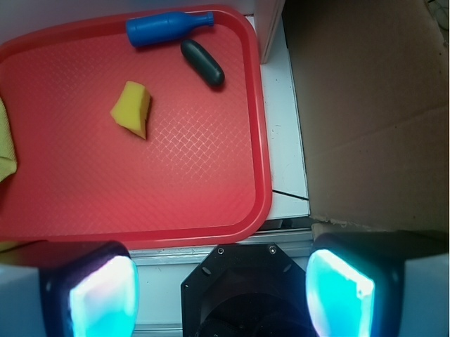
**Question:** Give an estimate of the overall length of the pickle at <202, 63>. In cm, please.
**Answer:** 7.6 cm

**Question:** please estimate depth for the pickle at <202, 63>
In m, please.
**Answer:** 0.299 m

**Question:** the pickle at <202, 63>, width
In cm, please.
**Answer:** 2.8 cm

